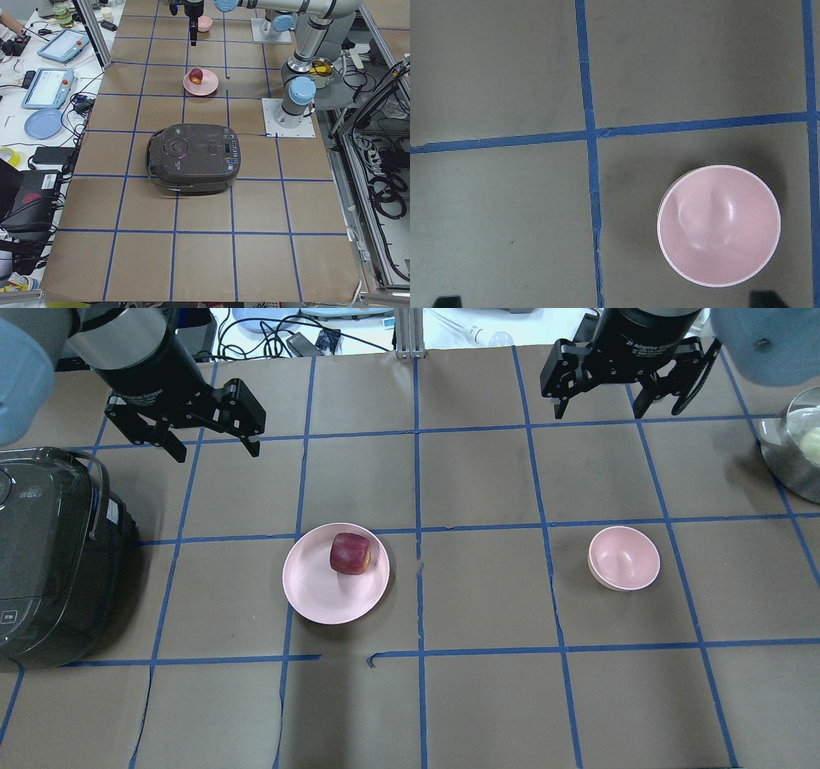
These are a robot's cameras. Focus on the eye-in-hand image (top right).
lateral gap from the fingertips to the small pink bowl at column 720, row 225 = 14.8 centimeters right.
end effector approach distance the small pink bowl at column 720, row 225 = 34.0 centimeters.
